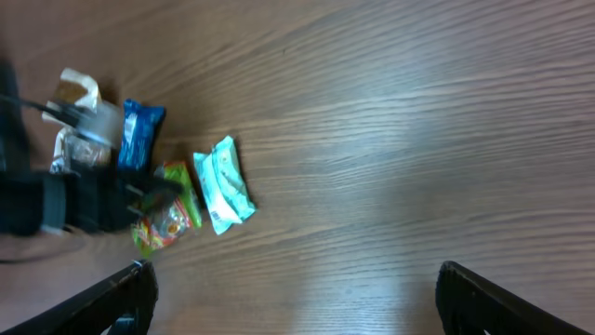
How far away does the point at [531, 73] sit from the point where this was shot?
about 33.3 cm
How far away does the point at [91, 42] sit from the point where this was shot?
about 53.3 cm
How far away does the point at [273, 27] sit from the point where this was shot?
about 42.4 cm
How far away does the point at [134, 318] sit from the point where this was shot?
about 8.4 cm
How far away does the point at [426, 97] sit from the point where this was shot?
about 36.9 cm
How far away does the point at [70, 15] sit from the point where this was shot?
about 54.5 cm
